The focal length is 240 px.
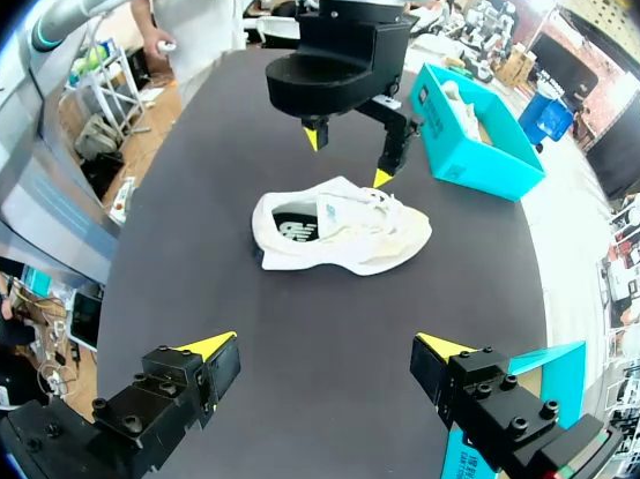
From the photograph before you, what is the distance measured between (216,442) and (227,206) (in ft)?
1.32

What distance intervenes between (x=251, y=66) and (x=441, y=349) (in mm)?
881

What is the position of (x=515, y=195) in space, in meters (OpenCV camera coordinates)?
(0.528, -0.126, 0.494)

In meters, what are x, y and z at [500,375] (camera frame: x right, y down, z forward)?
(0.062, 0.046, 0.056)

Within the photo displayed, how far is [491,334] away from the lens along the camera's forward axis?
36.5 cm

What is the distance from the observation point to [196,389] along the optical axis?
0.06 meters

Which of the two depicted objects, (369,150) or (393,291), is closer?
(393,291)

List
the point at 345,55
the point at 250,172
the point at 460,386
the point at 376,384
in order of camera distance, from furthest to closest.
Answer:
1. the point at 250,172
2. the point at 376,384
3. the point at 345,55
4. the point at 460,386

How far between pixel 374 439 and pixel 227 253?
38.6 centimetres

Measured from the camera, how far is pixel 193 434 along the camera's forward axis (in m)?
0.25

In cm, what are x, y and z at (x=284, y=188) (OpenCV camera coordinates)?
(-6.5, -9.4, 44.1)

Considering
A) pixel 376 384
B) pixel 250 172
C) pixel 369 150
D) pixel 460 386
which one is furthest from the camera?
pixel 369 150

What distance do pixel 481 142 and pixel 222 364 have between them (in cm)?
52.5

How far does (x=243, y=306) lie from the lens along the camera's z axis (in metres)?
0.35

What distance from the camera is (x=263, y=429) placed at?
0.27m

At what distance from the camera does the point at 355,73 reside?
13.0 centimetres

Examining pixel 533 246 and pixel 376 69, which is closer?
pixel 376 69

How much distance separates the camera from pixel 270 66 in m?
0.14

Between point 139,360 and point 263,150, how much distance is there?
46.6 centimetres

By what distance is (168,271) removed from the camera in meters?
0.35

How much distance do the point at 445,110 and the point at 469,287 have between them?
39.0 centimetres

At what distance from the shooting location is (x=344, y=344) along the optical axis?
1.115 feet
